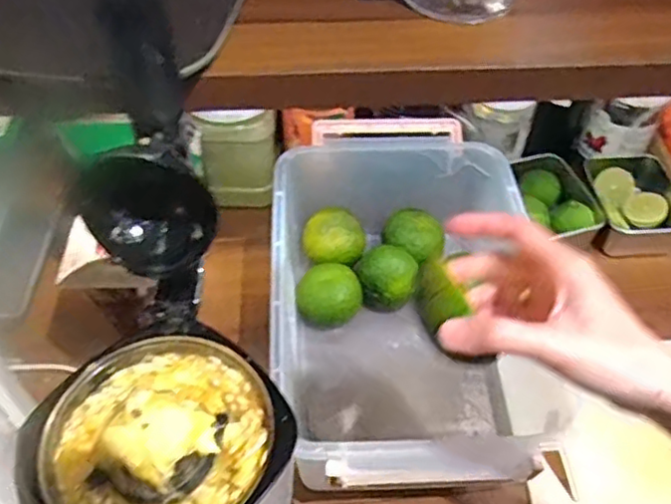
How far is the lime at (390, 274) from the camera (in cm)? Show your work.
Endpoints: (386, 244), (386, 312)
Real size: about 7.8 cm
Apparent size = 312 - 244 = 68 px
Focal length: about 660 px
Distance = focal length * real size / apparent size = 660 * 7.8 / 68 = 75.7 cm
